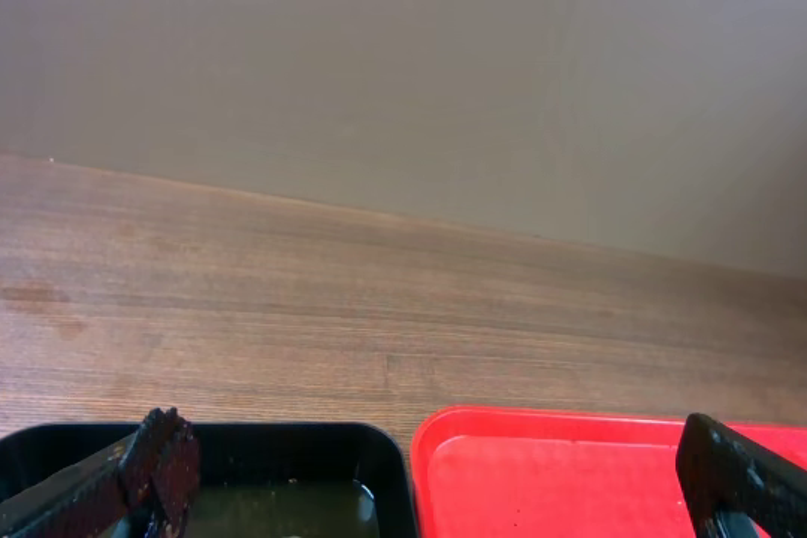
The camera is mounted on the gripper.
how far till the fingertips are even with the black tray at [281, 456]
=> 117 mm
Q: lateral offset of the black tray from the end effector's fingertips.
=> 82 mm left
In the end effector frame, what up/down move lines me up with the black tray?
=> 131 mm down
